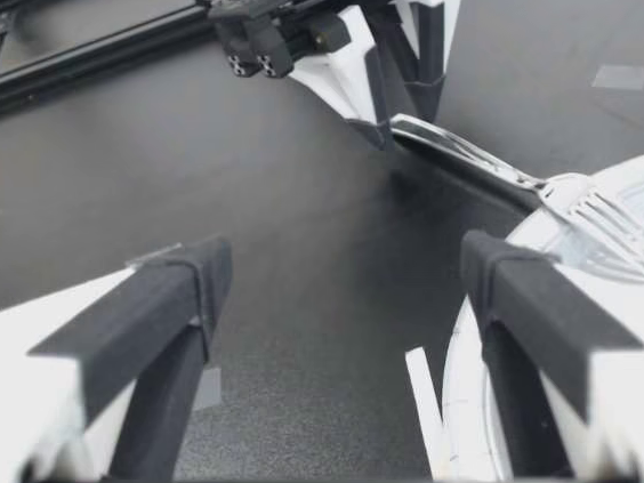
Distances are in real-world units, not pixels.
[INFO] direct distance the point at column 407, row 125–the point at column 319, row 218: 8 cm.
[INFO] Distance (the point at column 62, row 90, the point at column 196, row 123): 17 cm.
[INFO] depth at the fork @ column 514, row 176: 39 cm.
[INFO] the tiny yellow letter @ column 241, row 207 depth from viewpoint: Not in the image.
